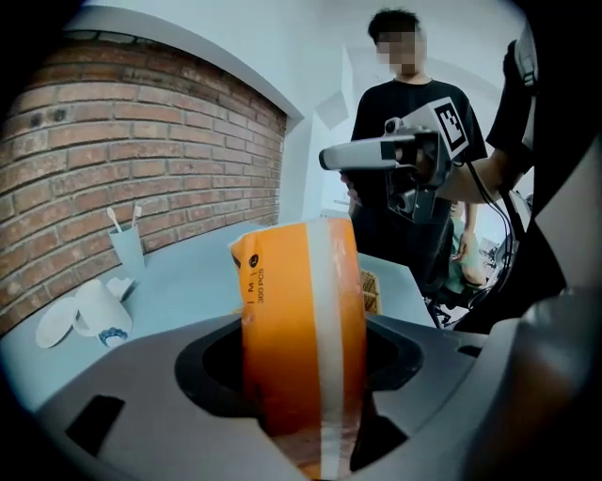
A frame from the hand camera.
> Pick the farther one: the point at <341, 226> or the point at <342, 168>.
[a] the point at <342, 168>
[b] the point at <341, 226>
a
> Pick the farther one: the point at <342, 202> or the point at <338, 123>.
[a] the point at <342, 202>
[b] the point at <338, 123>
a
> Pick the farther one: the point at <312, 334> or the point at <293, 155>.
[a] the point at <293, 155>
[b] the point at <312, 334>
a
> In three-dimensional space, how far apart are the point at <342, 202> and the point at <342, 168>?
[a] 53.8 cm
[b] 164.8 cm
[c] 94.2 cm
[d] 288.3 cm
d
> Measure how far the point at <312, 334> and the point at <341, 226> are from each other.
[a] 3.6 cm
[b] 13.0 cm
[c] 6.9 cm
c
> So how far away from us is the point at <220, 188> in this picture?
[a] 120.2 cm
[b] 55.4 cm
b
> Let me check the distance from the point at <338, 123> to the point at <220, 188>.
[a] 110.3 cm
[b] 62.0 cm
a
